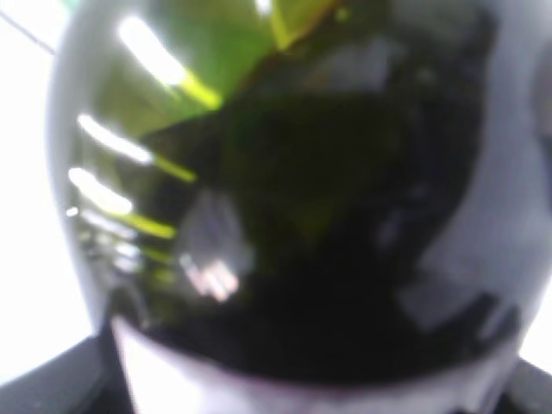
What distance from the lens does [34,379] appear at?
0.070 m

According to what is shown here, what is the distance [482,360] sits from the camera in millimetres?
80

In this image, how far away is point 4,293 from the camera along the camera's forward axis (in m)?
0.392
